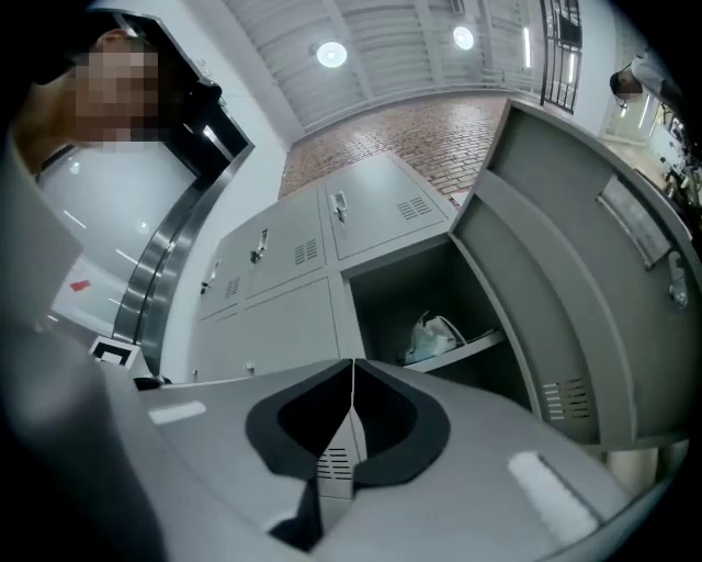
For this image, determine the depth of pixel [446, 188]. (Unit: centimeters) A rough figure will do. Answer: 87cm
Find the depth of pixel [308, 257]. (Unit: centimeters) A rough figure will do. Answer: 40cm
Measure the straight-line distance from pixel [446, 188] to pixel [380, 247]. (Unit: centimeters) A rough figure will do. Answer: 89cm
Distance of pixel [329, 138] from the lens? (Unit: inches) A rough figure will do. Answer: 82in
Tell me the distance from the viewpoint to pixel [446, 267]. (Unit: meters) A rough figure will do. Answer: 0.40m
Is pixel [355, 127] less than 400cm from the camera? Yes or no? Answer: Yes
